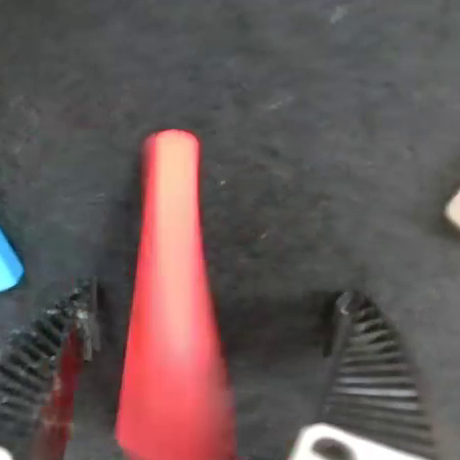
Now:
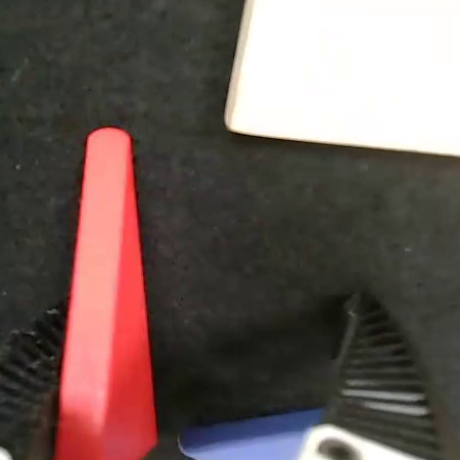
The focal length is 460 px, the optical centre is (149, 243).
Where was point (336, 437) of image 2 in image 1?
on the gripper
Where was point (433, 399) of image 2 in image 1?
on the gripper
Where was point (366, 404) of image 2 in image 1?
on the gripper
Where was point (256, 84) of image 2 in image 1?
out of view
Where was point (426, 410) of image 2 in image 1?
on the gripper
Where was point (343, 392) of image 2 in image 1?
on the gripper
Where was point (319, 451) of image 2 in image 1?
on the gripper
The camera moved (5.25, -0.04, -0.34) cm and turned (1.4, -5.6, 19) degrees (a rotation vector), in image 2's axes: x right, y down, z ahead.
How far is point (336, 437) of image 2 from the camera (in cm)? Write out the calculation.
Match in image 1: it moves with the camera, so can't triangulate
Depth ≈ 7.5 cm
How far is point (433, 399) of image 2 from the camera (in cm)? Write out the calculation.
Match in image 1: it moves with the camera, so can't triangulate
Depth ≈ 8.2 cm
